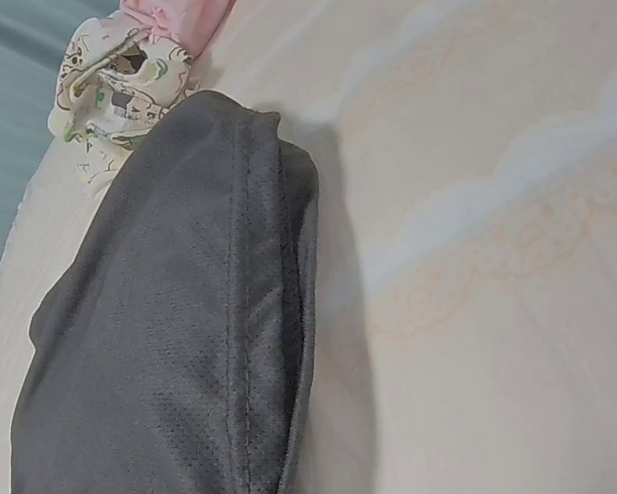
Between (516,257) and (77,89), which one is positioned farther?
(77,89)

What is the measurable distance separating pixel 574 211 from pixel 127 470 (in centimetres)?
14.6

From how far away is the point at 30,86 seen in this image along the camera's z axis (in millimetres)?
1524

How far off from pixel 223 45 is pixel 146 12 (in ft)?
0.533

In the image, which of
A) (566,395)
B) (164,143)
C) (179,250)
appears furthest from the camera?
(164,143)

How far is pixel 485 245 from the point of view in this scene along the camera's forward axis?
0.092 metres

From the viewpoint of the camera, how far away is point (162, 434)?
0.338 feet

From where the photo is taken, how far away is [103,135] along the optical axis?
27.2 centimetres

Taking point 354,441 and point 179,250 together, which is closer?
point 354,441

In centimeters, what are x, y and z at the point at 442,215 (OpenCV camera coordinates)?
(3.4, -0.9, 10.4)

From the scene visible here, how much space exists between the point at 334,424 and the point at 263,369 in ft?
0.076

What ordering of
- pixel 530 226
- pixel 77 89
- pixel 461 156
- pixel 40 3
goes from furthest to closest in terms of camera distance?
pixel 40 3 > pixel 77 89 > pixel 461 156 > pixel 530 226

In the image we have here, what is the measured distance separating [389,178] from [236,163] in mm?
47

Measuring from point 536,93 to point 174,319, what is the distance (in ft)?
0.397

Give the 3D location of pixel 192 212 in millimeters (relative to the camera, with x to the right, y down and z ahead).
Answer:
(-39, -13, 135)

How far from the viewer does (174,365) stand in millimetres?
113

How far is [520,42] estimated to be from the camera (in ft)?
0.356

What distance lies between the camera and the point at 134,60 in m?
0.318

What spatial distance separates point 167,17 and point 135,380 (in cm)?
31.7

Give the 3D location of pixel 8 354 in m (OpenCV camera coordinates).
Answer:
(-0.474, 0.151, 0.514)

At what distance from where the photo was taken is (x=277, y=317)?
0.103 meters

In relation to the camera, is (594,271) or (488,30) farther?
(488,30)

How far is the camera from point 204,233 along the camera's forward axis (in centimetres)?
12.6
